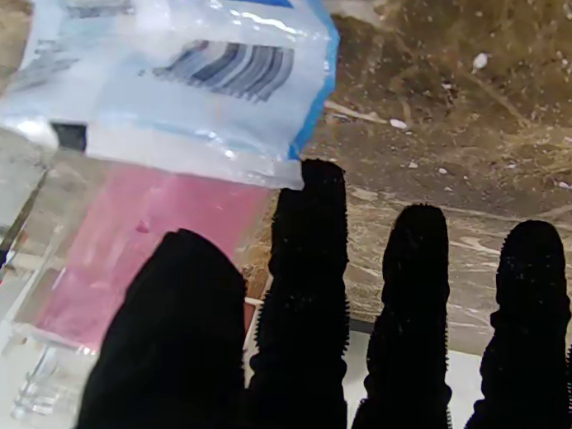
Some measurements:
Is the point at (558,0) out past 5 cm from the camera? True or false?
true
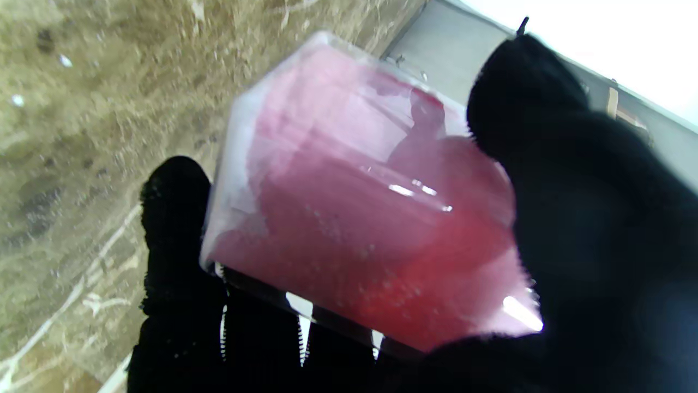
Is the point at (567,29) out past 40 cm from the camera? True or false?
true
